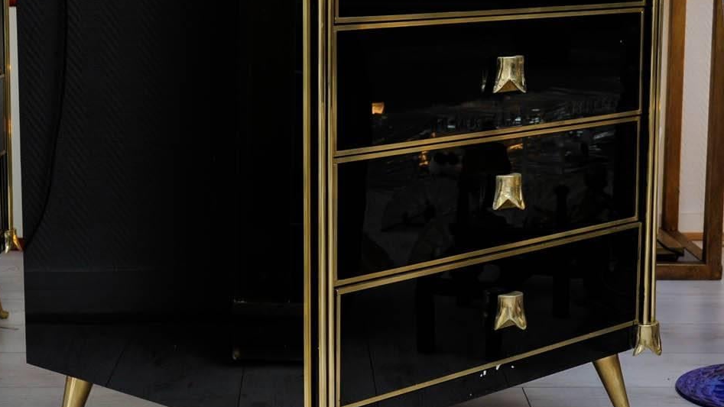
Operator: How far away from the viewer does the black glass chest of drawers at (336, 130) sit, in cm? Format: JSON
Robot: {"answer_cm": 218.9}
